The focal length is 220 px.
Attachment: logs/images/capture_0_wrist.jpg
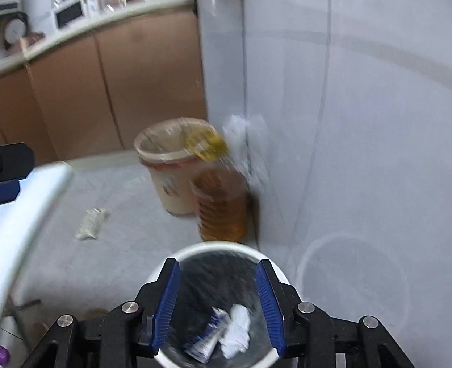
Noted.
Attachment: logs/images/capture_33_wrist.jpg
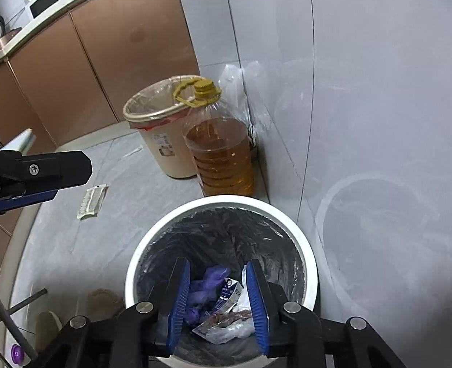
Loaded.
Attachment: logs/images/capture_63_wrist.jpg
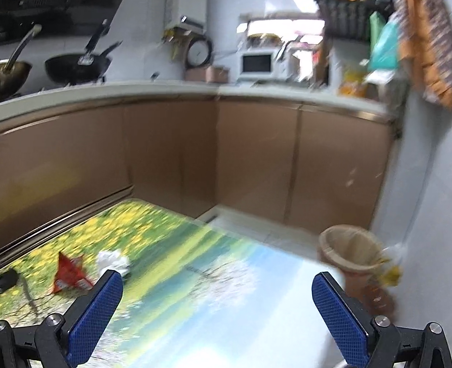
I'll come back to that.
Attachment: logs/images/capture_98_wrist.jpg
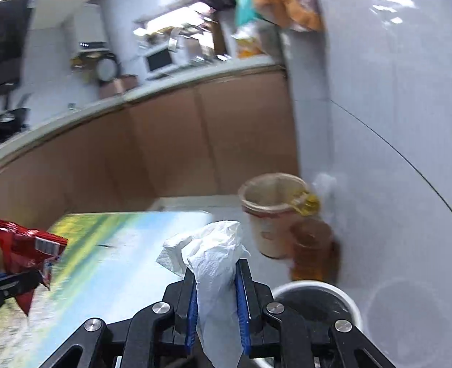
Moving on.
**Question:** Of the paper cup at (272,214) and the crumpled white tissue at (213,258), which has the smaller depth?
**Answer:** crumpled white tissue

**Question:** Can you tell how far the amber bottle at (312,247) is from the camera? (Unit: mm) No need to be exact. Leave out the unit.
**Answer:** 638

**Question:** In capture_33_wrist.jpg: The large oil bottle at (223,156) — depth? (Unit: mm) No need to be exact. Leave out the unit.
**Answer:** 503

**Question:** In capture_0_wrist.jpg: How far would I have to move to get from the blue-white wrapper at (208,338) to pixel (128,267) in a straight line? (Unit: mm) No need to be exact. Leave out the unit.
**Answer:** 392

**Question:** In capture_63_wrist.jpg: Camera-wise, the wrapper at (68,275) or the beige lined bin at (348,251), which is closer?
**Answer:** wrapper

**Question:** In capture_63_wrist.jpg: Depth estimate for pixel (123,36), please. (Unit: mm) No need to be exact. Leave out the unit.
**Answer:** 1100

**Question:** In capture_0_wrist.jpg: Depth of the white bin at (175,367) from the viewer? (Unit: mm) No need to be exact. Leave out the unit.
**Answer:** 222

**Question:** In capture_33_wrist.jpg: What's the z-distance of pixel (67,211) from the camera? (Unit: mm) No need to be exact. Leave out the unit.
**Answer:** 767

